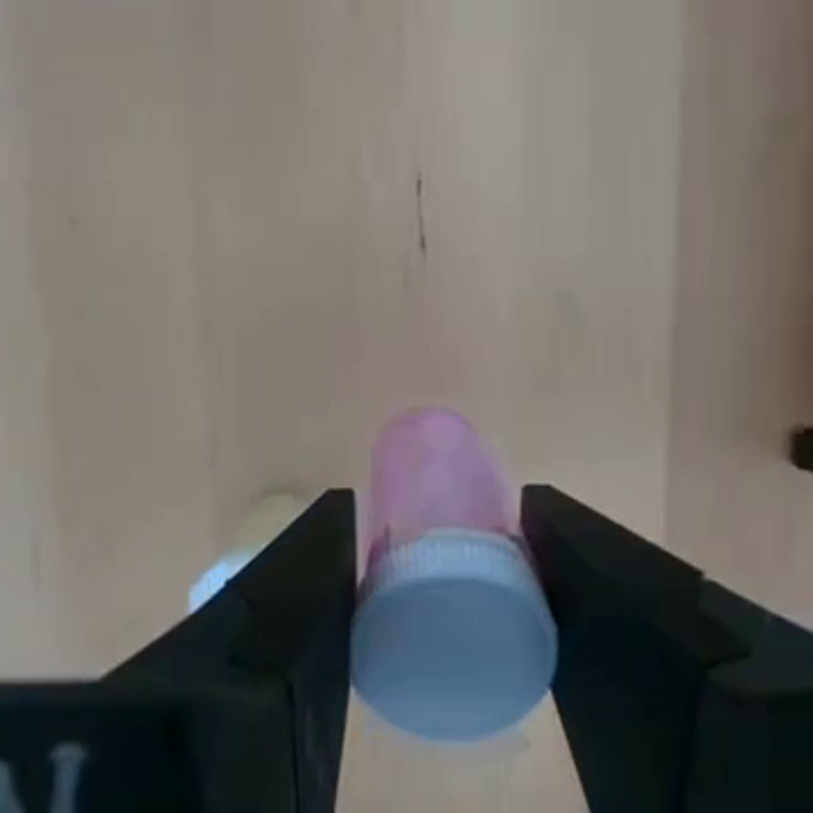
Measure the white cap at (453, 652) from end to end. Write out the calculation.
Physical size ≈ 2.6 cm
Edge pixels: (453, 529), (453, 739)
Size in pixels = 739 − 529 = 210 px
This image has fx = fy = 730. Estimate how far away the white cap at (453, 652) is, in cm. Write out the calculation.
Distance from the camera = focal length × physical size / size in pixels = 730 × 2.6 / 210 = 9.0 cm
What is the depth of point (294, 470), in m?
0.22
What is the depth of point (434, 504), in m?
0.10
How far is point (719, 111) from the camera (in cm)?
20.1
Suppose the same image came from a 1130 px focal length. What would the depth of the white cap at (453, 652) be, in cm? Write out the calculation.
Distance from the camera = focal length × physical size / size in pixels = 1130 × 2.6 / 210 = 14.0 cm
